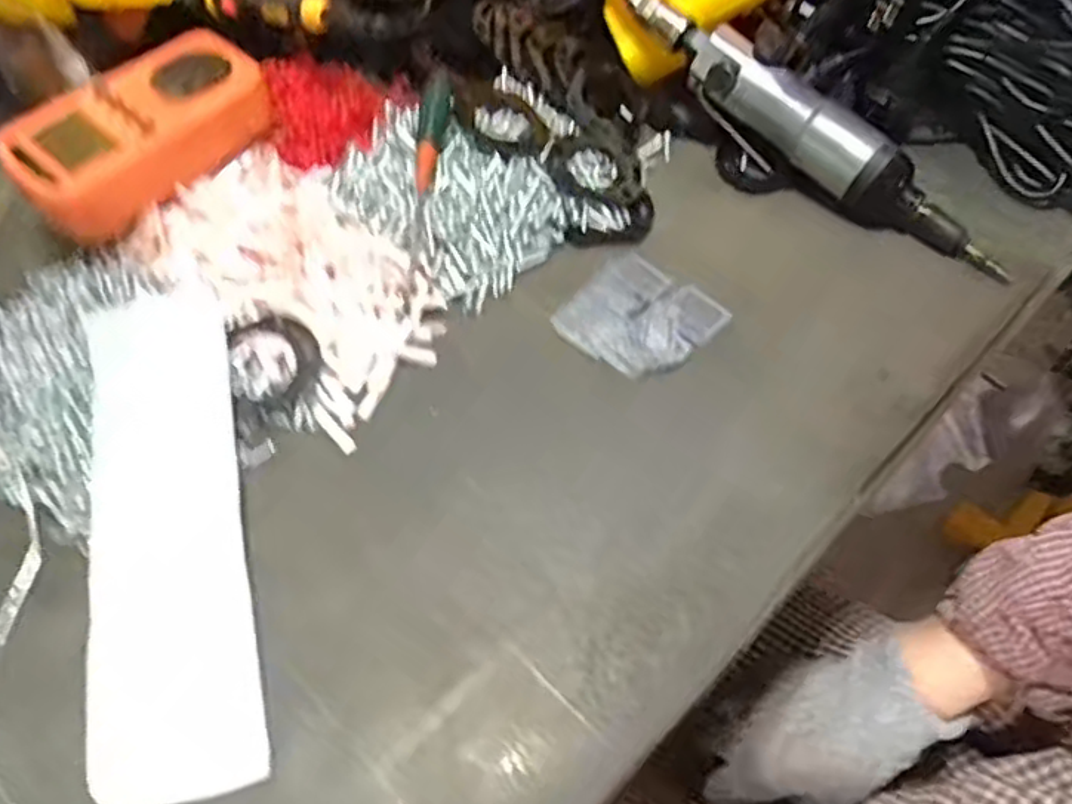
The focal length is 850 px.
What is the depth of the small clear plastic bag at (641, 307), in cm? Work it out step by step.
Edges: (551, 323), (731, 317)
Actual size ≈ 9.5 cm
Apparent size = √((731 − 551)² + (323 − 317)²) = 180 px
Depth = focal length × actual size ÷ apparent size = 850 × 9.5 ÷ 180 = 44.9 cm
